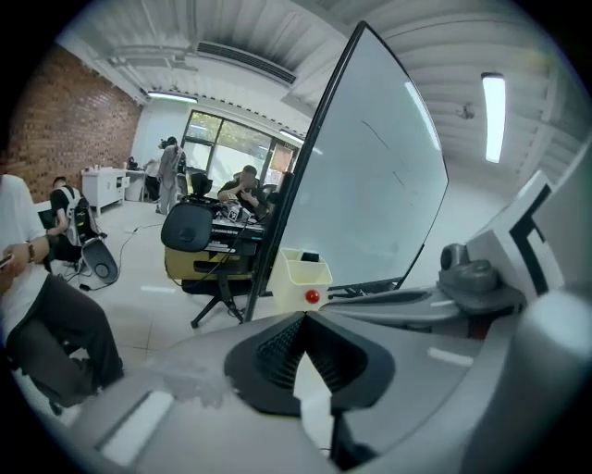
[request] Is point [318, 242] further back in the scene than point [294, 306]? Answer yes or no.
[reply] yes
[request] Tell me the distance from the camera to point [326, 177]. Report lengths in cm.
[reply] about 29.2 centimeters
[request] camera to point [289, 246] distance pls
Report lengths in cm.
[reply] about 32.9 centimeters
[request] I want to know how far point [330, 159] is from the camera. Report lengths in cm.
[reply] about 27.7 centimeters
[request] Need depth of point [310, 291] from the camera. Report lengths in cm.
[reply] about 29.6 centimeters
[request] how about point [279, 272], is it farther than 21 centimeters from the camera
Answer yes or no.
[reply] yes
